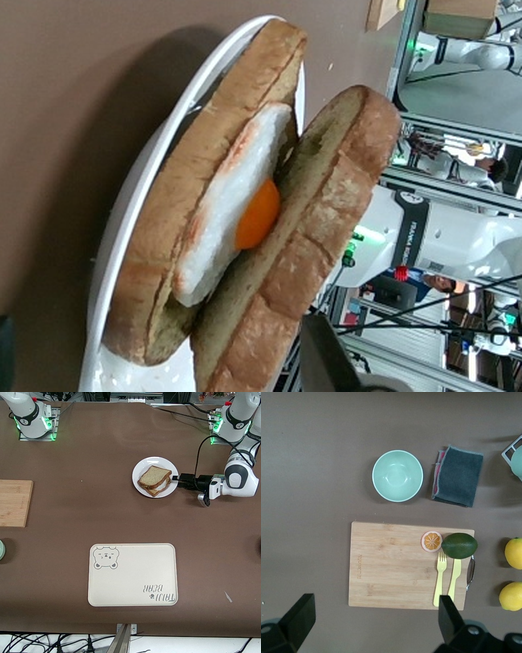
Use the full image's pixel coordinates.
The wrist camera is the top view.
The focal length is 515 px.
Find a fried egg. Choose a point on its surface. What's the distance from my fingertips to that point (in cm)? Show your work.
Where the fingertips would meet: pixel (157, 328), depth ~ 16.4 cm
Fried egg: pixel (239, 207), depth ~ 19.8 cm
Ahead = object depth - fingertip depth = 19.8 - 16.4 = 3.4 cm
Right of the fingertips ~ 2.9 cm
Down from the fingertips ~ -3.4 cm
Total distance = sqrt(ahead**2 + right**2 + down**2) = sqrt(3.4**2 + 2.9**2 + (-3.4)**2) = 5.6 cm
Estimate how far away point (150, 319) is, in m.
0.175
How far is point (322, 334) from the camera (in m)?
0.136
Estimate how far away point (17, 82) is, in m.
0.136
